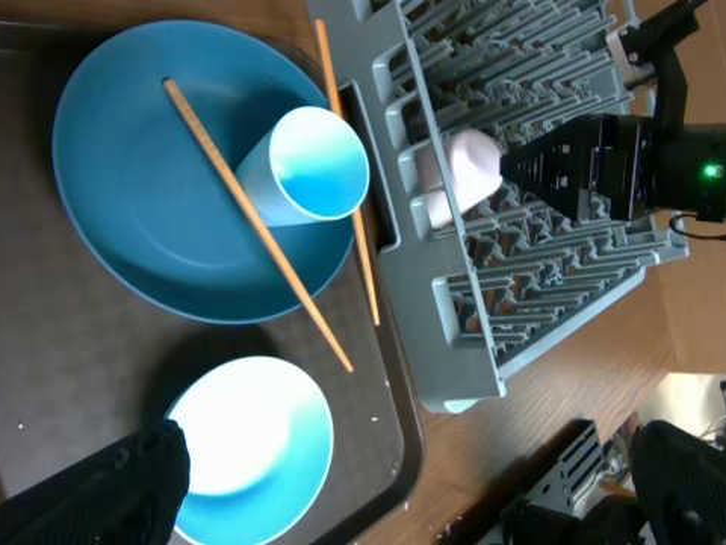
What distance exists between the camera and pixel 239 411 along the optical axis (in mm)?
362

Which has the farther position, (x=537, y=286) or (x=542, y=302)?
(x=537, y=286)

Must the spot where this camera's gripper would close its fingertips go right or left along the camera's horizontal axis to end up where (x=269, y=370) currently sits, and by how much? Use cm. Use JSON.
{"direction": "left", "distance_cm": 7.1}

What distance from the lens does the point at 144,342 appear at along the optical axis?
1.107 ft

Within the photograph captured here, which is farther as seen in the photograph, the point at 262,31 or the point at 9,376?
the point at 262,31

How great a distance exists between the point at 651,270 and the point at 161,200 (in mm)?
795

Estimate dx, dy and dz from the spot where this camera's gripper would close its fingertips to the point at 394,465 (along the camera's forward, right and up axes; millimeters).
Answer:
(350, 21, -141)

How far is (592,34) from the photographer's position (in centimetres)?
65.4

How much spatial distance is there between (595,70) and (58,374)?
2.332ft

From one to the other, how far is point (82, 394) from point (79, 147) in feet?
0.487

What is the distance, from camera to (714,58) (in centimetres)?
69.7

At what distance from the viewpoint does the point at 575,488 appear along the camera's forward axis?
575mm

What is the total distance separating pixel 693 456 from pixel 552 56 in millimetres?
657

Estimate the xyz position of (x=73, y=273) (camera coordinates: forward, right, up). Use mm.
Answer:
(318, -177, -1)

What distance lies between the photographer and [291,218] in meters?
0.342

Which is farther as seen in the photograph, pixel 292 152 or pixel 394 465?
pixel 394 465

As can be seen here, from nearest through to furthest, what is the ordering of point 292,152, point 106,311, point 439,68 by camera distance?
point 106,311 < point 292,152 < point 439,68

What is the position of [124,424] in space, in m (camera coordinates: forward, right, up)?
(0.325, -0.150, -0.097)

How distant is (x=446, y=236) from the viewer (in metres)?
0.399

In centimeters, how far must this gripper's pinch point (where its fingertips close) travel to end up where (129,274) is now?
26.2

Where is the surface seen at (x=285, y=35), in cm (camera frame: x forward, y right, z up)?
(42.9, -6.6, 20.3)

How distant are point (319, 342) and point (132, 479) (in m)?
0.334

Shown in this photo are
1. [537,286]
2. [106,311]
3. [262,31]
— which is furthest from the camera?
[537,286]

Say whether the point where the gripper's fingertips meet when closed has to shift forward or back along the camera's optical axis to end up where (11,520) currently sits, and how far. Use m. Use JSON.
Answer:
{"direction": "back", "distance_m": 0.032}

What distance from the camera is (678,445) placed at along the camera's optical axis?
0.074 meters

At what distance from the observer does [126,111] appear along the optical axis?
33.7 centimetres

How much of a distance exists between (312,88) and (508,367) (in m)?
0.336
